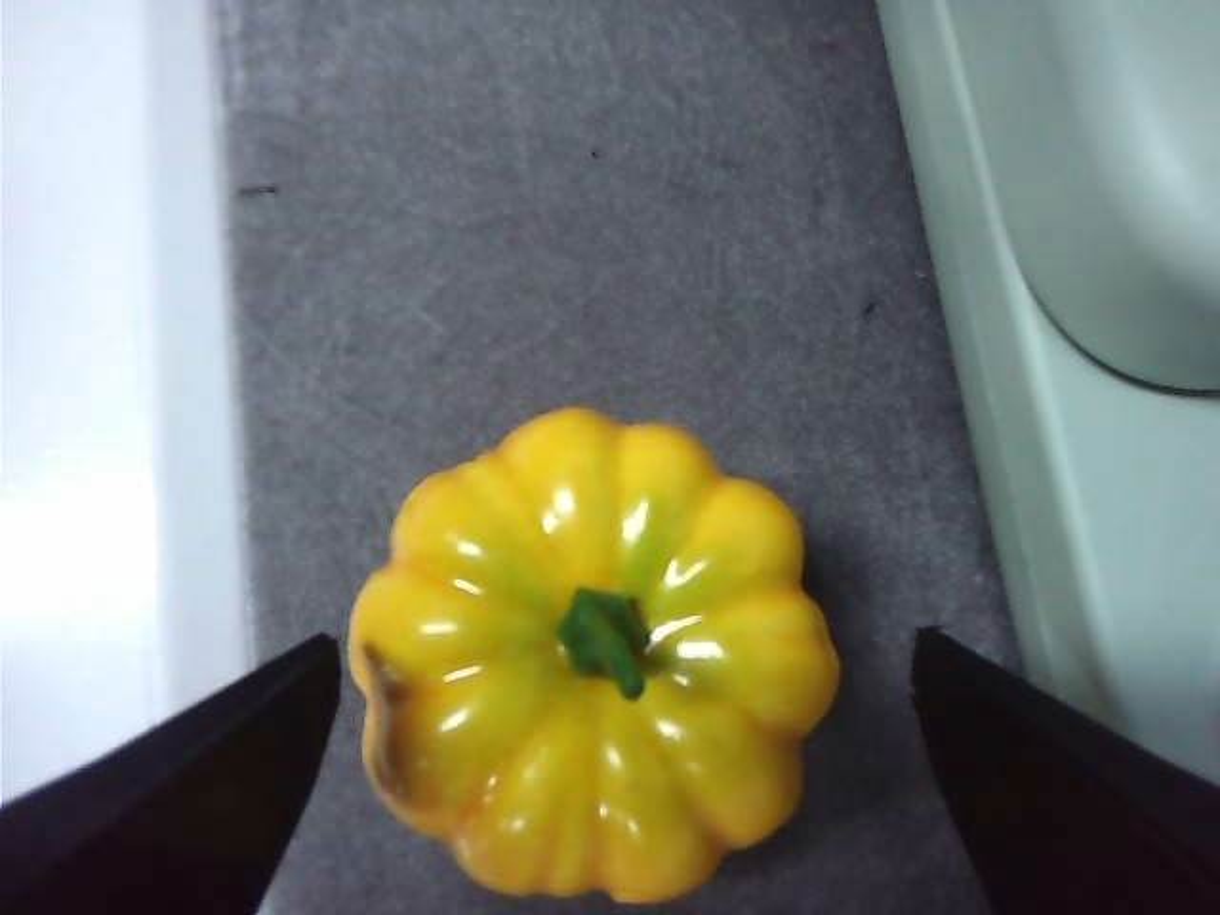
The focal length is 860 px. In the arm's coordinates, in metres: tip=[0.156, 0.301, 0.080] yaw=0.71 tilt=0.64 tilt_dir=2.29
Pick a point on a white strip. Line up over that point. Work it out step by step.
White strip: pixel (96, 479)
Where the gripper would land: (632, 661)
Gap right in the image ≈ -0.114 m
Gap up in the image ≈ 0.039 m
Image right, in the arm's axes = (cos(yaw), sin(yaw)) = (cos(0.71), sin(0.71)) = (0.758, 0.652)
Image up, in the arm's axes = (-sin(yaw), cos(yaw)) = (-0.652, 0.758)
Move = gap right × image right + gap up × image up = -0.114 × (0.758, 0.652) + 0.039 × (-0.652, 0.758) = (-0.112, -0.045) m
Target = tip + move = (0.156, 0.301) + (-0.112, -0.045) = (0.044, 0.256) m
Length of the move = √((-0.112)² + (-0.045)²) = 0.121 m
Lined up already (within 0.02 m)? 0.121 ≥ 0.02, so no
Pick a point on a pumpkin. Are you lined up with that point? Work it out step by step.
Pumpkin: pixel (595, 753)
Where the gripper would land: (632, 661)
Gap right in the image ≈ -0.005 m
Gap up in the image ≈ -0.012 m
Image right, in the arm's axes = (cos(yaw), sin(yaw)) = (cos(0.71), sin(0.71)) = (0.758, 0.652)
Image up, in the arm's axes = (-sin(yaw), cos(yaw)) = (-0.652, 0.758)
Move = gap right × image right + gap up × image up = -0.005 × (0.758, 0.652) + (-0.012) × (-0.652, 0.758) = (0.004, -0.012) m
Target = tip + move = (0.156, 0.301) + (0.004, -0.012) = (0.160, 0.289) m
Length of the move = √(0.004² + (-0.012)²) = 0.013 m
Lined up (within 0.02 m)? 0.013 < 0.02, so yes
